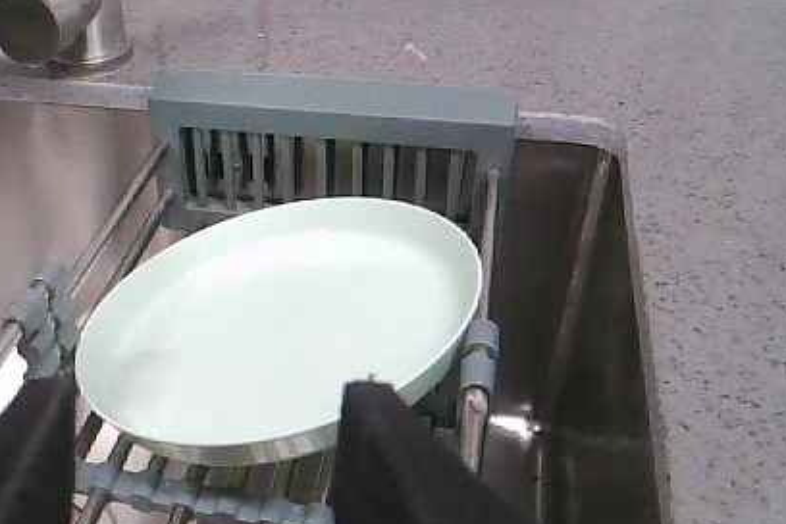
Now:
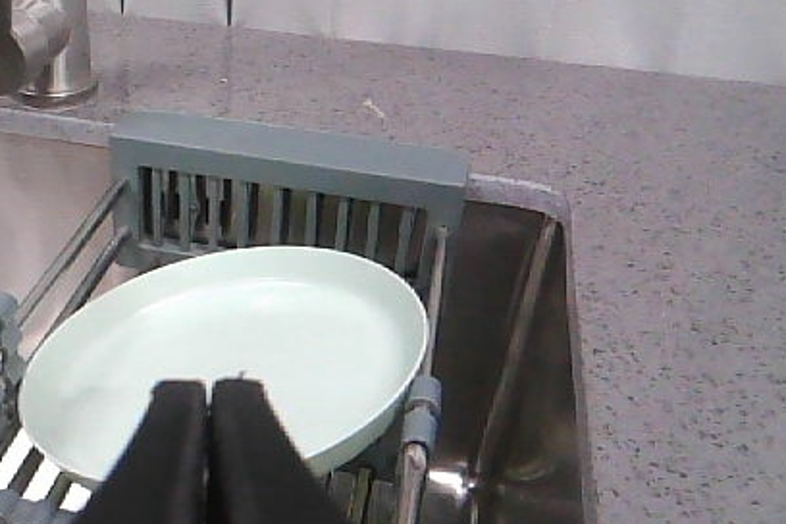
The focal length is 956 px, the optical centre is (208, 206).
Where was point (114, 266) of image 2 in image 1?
[161, 229]
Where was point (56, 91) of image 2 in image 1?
[92, 58]
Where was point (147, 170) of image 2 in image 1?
[188, 131]
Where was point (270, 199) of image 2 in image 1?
[314, 151]
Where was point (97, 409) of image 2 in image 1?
[153, 371]
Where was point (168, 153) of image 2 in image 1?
[208, 112]
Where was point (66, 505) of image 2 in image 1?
[128, 467]
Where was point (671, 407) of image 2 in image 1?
[740, 337]
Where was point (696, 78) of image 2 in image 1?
out of view
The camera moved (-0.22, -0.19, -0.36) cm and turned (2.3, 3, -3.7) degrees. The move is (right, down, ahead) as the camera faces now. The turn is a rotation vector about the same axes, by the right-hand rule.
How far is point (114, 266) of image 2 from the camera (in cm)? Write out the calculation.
In image 1: (161, 229)
Lens distortion: small
Without the rotation = (161, 229) rotated by (-2.3, -3, 3.7) degrees = (108, 263)
Shift in x = 108 - 114 = -6 px, too small to triangulate
Estimated depth ≈ 54.4 cm
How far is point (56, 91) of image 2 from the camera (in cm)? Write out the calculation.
In image 1: (92, 58)
Lens distortion: small
Without the rotation = (92, 58) rotated by (-2.3, -3, 3.7) degrees = (50, 87)
Shift in x = 50 - 56 = -6 px, too small to triangulate
Estimated depth ≈ 55.9 cm
